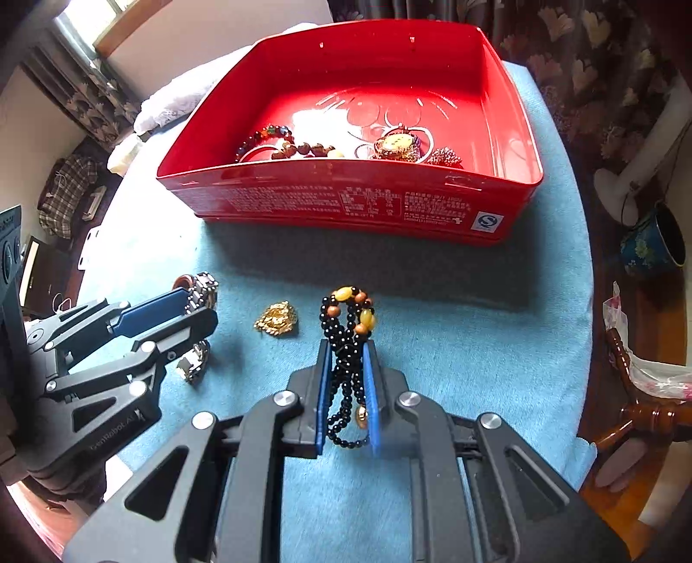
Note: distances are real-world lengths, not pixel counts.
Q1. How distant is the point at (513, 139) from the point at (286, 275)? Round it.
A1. 18cm

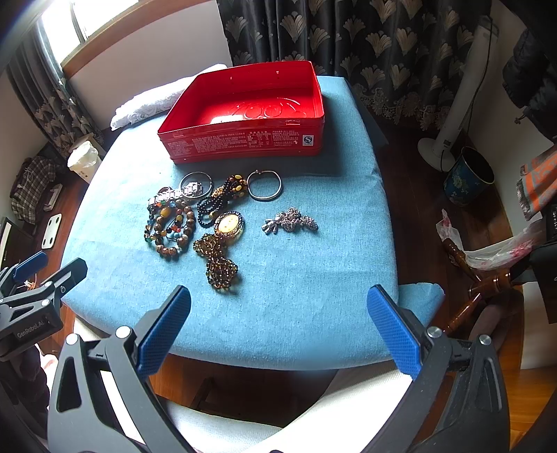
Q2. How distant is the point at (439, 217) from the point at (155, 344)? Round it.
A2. 107cm

